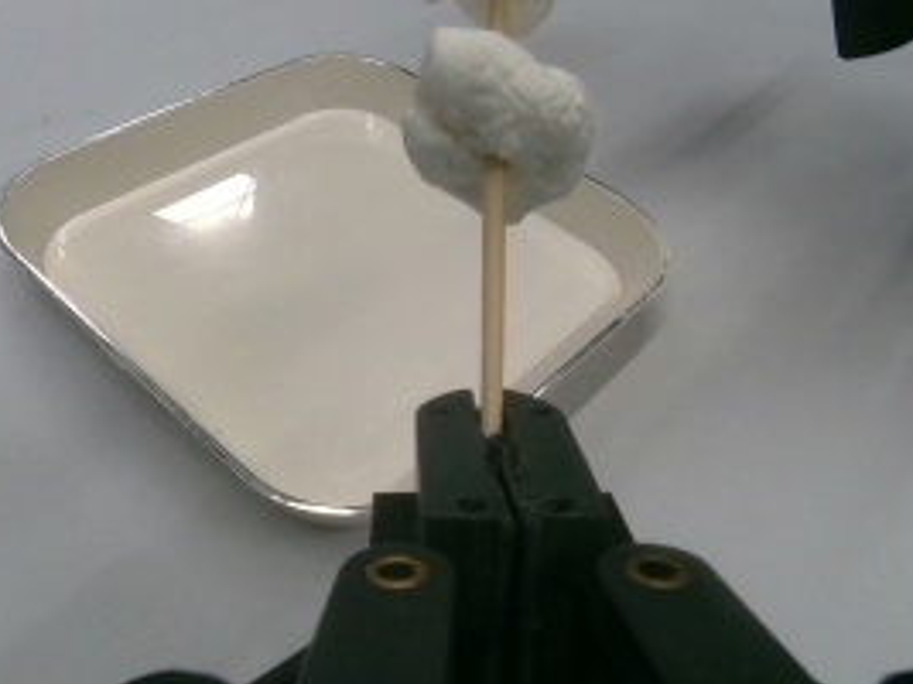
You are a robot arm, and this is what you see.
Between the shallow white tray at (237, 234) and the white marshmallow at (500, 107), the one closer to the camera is the white marshmallow.
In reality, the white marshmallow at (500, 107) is 2.7 centimetres wide.
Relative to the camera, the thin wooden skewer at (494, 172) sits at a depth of 11.2 centimetres.
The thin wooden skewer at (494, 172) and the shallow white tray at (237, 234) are 13.2 centimetres apart.
